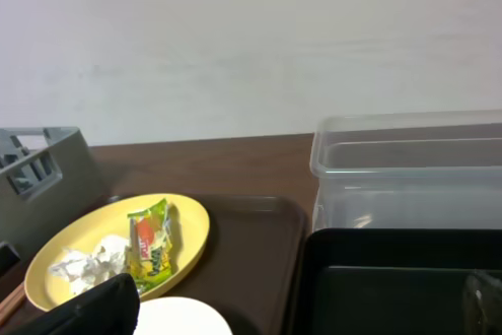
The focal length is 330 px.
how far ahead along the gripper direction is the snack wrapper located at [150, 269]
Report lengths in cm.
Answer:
19.1
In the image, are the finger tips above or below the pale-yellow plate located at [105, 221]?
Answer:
below
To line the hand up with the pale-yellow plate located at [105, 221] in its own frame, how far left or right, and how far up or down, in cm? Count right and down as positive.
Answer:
(-23.6, 14.4)
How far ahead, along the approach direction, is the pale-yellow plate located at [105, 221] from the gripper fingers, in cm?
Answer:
27.7
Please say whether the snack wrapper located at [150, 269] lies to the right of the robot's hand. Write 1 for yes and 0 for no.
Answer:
0
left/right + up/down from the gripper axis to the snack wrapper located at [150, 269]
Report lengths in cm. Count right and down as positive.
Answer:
(-14.5, 14.7)
